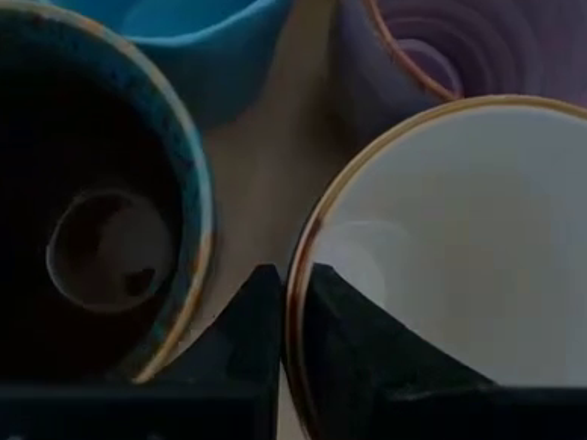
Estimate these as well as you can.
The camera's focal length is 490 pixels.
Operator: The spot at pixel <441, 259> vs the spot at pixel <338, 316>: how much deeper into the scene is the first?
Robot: Approximately 6.1 cm
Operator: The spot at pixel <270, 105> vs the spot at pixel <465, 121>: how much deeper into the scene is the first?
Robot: Approximately 11.4 cm
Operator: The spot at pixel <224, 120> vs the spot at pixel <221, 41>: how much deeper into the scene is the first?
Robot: Approximately 8.4 cm
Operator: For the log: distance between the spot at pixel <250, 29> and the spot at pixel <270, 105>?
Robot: Approximately 9.5 cm
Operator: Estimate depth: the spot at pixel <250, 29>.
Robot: Approximately 12.6 cm
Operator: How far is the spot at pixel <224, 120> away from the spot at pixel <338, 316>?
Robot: Approximately 14.5 cm
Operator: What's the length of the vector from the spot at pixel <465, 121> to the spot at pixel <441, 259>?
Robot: Approximately 4.7 cm
